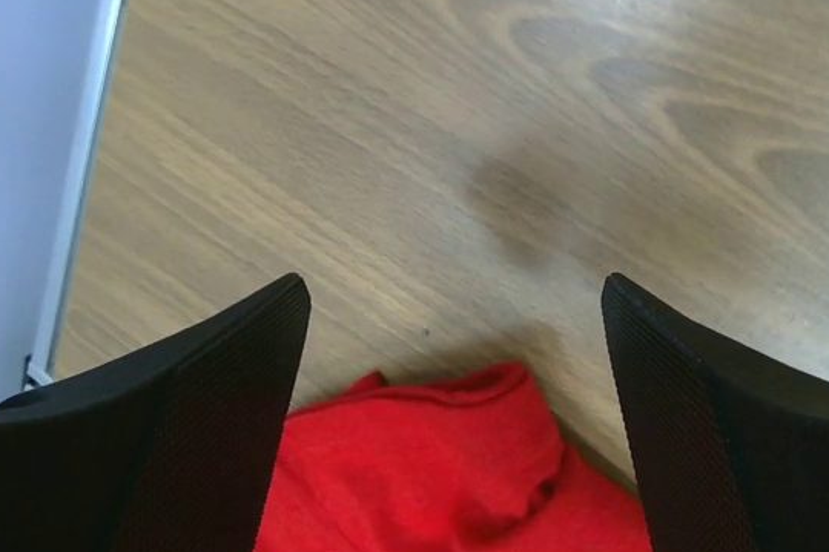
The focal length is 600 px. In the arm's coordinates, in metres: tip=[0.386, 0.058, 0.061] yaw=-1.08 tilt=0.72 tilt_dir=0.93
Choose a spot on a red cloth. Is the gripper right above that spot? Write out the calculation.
Red cloth: at (447, 477)
Spot straight below the gripper: (507, 239)
Offset right in the picture ≈ -0.018 m
Offset up in the picture ≈ -0.087 m
Picture right, in the arm's axes = (cos(yaw), sin(yaw)) = (cos(-1.08), sin(-1.08)) = (0.471, -0.882)
Picture up, in the arm's axes = (-sin(yaw), cos(yaw)) = (0.882, 0.471)
Move = offset right × picture right + offset up × picture up = -0.018 × (0.471, -0.882) + (-0.087) × (0.882, 0.471) = (-0.085, -0.025) m
Target = tip + move = (0.386, 0.058) + (-0.085, -0.025) = (0.301, 0.033) m
Length of the move = √((-0.085)² + (-0.025)²) = 0.089 m
Lined up (within 0.02 m)? 0.089 ≥ 0.02, so no
